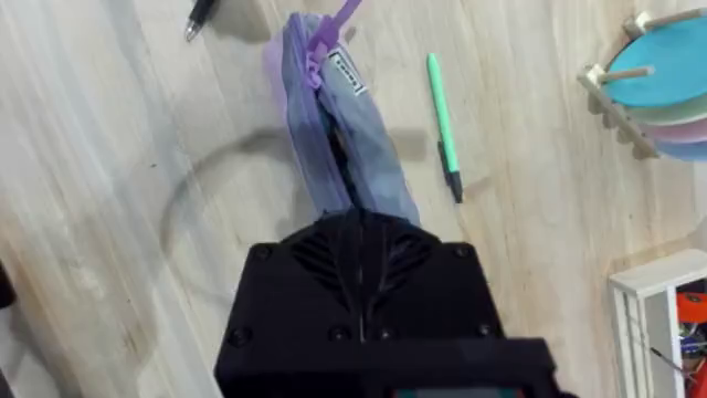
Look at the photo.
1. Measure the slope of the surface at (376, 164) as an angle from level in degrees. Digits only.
41
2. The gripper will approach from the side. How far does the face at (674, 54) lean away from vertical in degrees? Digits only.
12
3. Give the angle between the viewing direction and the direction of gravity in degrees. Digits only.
14
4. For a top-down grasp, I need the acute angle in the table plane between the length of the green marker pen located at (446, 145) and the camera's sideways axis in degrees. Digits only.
76
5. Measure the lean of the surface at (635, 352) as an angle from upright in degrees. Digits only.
82
